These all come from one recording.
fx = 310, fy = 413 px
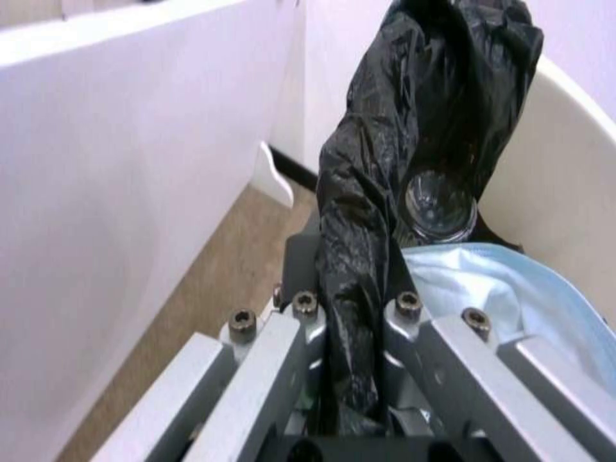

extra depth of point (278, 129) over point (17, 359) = 687 mm.
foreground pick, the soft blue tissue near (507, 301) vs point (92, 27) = The soft blue tissue near (507, 301).
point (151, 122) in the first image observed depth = 357 mm.
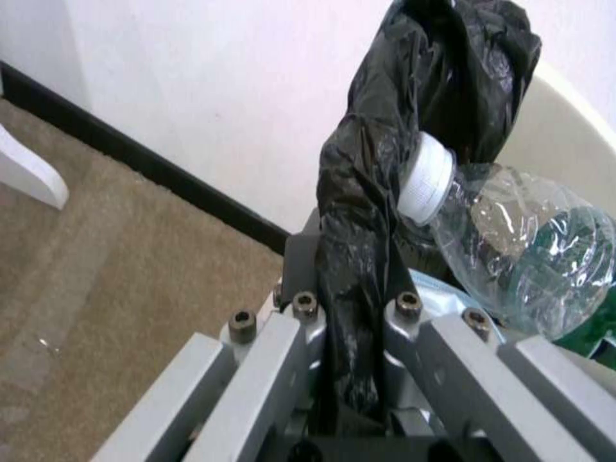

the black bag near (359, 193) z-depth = 100 mm.
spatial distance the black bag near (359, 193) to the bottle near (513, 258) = 90 mm.
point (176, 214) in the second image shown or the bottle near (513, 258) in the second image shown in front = The bottle near (513, 258) in the second image shown.
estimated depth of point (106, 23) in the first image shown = 268 mm.
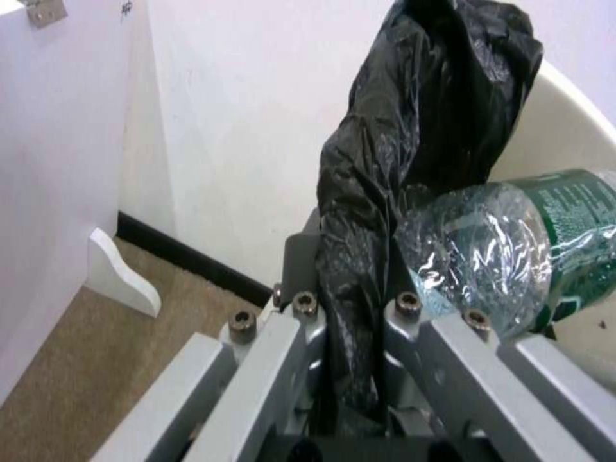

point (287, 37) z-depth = 470 mm.
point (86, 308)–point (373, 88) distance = 634 mm.
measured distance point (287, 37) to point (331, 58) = 70 mm.
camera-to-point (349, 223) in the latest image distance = 99 mm.
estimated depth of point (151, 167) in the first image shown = 387 mm.
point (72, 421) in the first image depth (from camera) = 420 mm.
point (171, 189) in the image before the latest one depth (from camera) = 595 mm.
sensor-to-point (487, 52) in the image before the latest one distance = 128 mm.
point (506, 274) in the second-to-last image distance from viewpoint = 144 mm.
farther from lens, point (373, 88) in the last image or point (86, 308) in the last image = Point (86, 308) in the last image.
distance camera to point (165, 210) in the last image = 643 mm.
